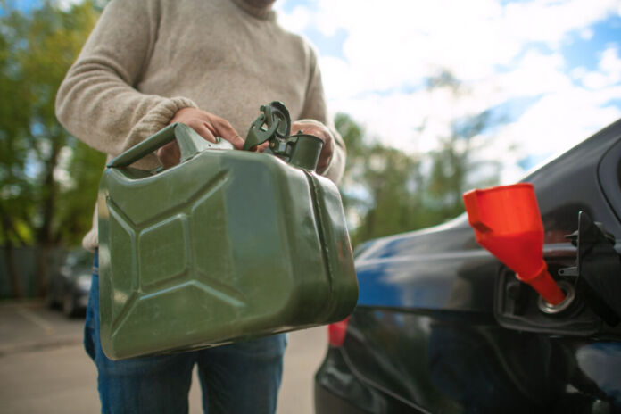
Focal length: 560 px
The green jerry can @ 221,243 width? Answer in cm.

28.2 cm

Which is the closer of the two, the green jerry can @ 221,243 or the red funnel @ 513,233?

The green jerry can

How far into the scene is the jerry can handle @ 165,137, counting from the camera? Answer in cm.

78.6 cm

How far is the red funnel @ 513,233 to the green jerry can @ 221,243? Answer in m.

0.447 m

